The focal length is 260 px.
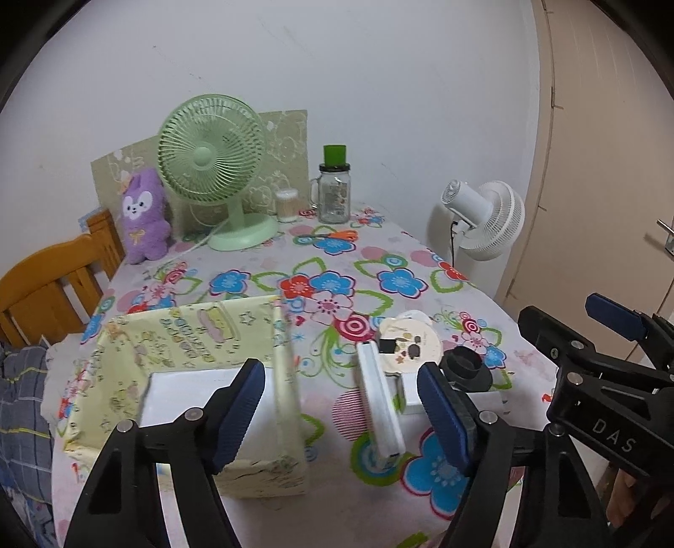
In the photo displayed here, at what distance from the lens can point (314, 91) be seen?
1.656 ft

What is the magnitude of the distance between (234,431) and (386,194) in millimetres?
797

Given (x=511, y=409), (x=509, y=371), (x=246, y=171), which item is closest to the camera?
(x=511, y=409)

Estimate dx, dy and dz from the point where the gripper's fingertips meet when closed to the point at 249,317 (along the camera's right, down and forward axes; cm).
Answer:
(-8.3, -1.4, 9.8)

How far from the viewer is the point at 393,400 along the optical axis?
0.247 meters

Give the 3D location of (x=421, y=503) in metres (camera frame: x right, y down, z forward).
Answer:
(0.069, 0.177, 0.159)

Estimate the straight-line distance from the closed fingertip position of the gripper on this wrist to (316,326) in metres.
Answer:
0.203

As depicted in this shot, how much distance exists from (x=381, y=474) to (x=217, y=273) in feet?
1.364

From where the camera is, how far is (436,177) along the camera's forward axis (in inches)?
30.73

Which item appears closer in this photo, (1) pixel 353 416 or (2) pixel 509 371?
(1) pixel 353 416

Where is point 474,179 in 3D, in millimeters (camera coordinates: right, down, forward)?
(522, -447, 837)

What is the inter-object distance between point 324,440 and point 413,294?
0.255 m

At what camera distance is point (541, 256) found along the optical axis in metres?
0.957

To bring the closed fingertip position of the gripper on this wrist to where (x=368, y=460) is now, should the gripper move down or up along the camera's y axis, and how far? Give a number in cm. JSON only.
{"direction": "down", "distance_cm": 11.3}

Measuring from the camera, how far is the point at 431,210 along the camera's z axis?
85.8 centimetres

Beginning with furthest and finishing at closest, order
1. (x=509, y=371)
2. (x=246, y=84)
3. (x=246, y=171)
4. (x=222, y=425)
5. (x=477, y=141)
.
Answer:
1. (x=477, y=141)
2. (x=246, y=84)
3. (x=246, y=171)
4. (x=509, y=371)
5. (x=222, y=425)

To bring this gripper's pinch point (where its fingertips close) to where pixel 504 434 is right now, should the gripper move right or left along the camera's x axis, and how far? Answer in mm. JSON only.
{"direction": "right", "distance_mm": 51}

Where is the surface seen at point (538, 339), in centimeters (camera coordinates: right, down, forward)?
(9.8, 2.2, 9.9)

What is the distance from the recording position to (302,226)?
59.2 centimetres

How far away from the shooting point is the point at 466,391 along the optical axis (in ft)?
0.802

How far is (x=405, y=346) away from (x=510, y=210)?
0.627 meters

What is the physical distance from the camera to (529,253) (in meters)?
1.022

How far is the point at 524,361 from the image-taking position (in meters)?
0.272

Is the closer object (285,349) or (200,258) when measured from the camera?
(285,349)

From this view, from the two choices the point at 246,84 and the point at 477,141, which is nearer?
the point at 246,84

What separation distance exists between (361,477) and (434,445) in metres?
0.076

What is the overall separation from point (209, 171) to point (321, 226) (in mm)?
290
